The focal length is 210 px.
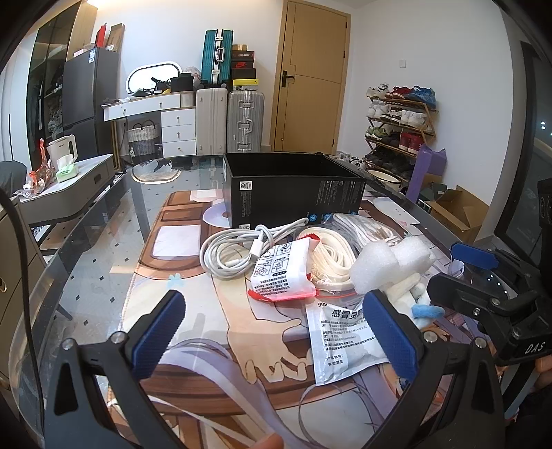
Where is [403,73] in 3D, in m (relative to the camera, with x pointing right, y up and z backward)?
(1.227, 1.495, -1.335)

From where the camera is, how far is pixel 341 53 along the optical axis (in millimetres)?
1946

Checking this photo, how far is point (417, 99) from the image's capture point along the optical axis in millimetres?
1093

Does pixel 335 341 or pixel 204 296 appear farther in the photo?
pixel 204 296

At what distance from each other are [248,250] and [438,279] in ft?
0.602

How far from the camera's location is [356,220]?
0.817 ft

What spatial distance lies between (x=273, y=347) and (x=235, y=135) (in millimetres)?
2046

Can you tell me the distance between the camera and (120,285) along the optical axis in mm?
164

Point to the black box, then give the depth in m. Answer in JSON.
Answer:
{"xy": [293, 193], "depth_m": 0.240}

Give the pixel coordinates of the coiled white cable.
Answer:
(231,252)

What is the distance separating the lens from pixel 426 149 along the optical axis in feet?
3.799

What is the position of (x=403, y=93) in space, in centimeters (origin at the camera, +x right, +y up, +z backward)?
(105.6, 111.7, -123.2)

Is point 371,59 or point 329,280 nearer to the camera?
point 329,280

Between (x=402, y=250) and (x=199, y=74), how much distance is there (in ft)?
7.491

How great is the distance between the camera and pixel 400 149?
55.84 inches

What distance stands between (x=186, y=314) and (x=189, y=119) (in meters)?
2.053

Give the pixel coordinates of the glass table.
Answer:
[97, 248]

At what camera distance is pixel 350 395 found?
105 millimetres

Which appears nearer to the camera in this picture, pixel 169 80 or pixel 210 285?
pixel 210 285

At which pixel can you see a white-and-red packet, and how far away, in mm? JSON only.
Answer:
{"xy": [283, 273], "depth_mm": 158}

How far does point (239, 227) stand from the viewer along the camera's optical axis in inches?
9.55

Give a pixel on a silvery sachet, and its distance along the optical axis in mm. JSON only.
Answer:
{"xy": [345, 338], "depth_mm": 139}
